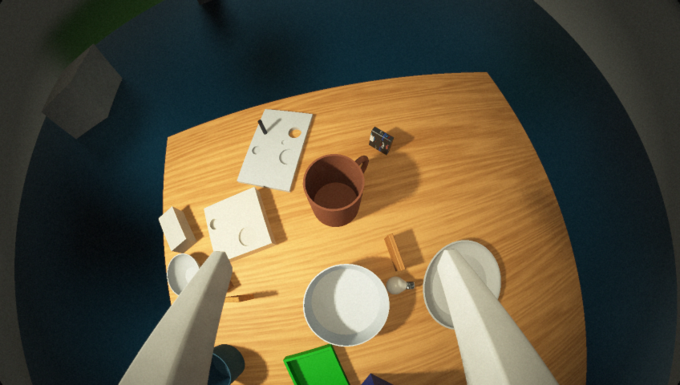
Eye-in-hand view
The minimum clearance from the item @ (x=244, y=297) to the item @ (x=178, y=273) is 7 centimetres.
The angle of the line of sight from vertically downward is 19°.
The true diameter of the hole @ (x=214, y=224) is 2 centimetres.
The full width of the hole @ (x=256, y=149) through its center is 2 centimetres.
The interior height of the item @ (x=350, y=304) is 5 centimetres.
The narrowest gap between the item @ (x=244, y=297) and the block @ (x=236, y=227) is 6 centimetres.
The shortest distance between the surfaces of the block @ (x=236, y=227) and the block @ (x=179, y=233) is 5 centimetres.
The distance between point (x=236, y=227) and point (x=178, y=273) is 17 centimetres.
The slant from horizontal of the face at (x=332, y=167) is 90°.
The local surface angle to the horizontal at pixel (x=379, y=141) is 90°.
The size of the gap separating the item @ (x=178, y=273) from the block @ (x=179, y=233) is 1 centimetre.
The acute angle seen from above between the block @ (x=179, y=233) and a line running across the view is 52°.
